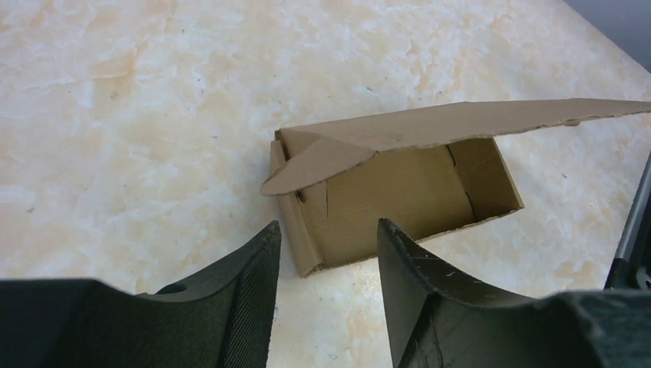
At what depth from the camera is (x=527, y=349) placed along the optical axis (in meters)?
0.041

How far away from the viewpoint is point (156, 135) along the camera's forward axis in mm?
259

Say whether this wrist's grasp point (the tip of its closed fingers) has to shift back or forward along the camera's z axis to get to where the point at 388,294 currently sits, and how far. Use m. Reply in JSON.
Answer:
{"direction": "back", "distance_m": 0.030}

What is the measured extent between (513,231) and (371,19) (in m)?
0.269

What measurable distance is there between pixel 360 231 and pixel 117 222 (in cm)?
18.0

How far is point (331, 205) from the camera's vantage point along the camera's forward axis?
0.278 metres

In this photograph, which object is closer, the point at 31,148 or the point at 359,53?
the point at 31,148

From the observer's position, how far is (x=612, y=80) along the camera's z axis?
452 millimetres

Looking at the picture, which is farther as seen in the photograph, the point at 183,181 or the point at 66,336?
the point at 183,181

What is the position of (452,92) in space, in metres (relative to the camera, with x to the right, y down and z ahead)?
(0.133, -0.100, 0.362)

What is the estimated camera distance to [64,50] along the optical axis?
0.861 ft

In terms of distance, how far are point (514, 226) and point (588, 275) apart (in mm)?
90

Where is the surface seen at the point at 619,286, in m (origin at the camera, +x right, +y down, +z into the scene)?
(0.286, 0.102, 0.326)

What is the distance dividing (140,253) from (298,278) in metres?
0.111

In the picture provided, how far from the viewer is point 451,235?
298 mm

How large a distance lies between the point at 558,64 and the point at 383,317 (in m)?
0.406

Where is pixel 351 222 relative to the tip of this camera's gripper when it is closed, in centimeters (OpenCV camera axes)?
(1.7, 1.3, 12.7)

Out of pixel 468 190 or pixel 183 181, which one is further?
pixel 468 190

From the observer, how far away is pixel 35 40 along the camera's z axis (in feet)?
0.852

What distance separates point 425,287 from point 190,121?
248mm

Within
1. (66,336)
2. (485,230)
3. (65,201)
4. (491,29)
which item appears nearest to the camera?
(66,336)

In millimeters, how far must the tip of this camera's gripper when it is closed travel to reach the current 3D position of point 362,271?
128

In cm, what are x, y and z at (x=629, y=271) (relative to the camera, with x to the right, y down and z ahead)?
(30.4, 8.9, 33.4)

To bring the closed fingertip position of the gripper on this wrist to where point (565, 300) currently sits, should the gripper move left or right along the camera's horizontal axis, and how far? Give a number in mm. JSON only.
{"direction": "right", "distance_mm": 25}

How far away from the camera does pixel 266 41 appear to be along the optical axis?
31.9cm

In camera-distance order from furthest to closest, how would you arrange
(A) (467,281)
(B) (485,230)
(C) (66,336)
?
(B) (485,230) → (A) (467,281) → (C) (66,336)

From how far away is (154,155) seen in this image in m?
0.253
